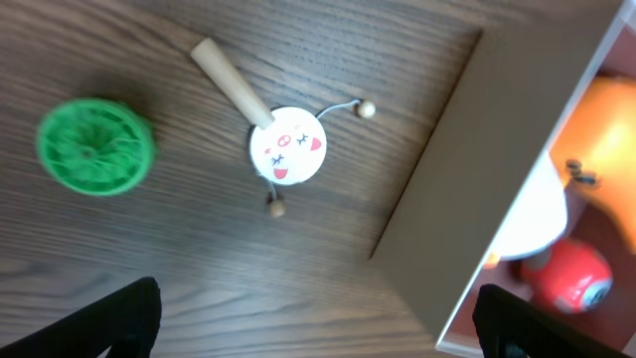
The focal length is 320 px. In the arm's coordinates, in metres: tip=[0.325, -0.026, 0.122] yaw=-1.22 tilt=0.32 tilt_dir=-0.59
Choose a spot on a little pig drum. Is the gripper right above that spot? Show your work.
Little pig drum: pixel (288, 146)
Where the gripper would land: (266, 179)
Offset right in the image ≈ 0.013 m
Offset up in the image ≈ 0.024 m
Image right, in the arm's axes = (cos(yaw), sin(yaw)) = (cos(-1.22), sin(-1.22)) = (0.344, -0.939)
Image up, in the arm's axes = (-sin(yaw), cos(yaw)) = (0.939, 0.344)
Move = offset right * image right + offset up * image up = 0.013 * (0.344, -0.939) + 0.024 * (0.939, 0.344) = (0.027, -0.004) m
New position = tip + move = (0.325, -0.026) + (0.027, -0.004) = (0.352, -0.030) m
Distance to move = sqrt(0.027^2 + (-0.004)^2) = 0.027 m
Lined up (within 0.02 m)? 0.027 >= 0.02, so no
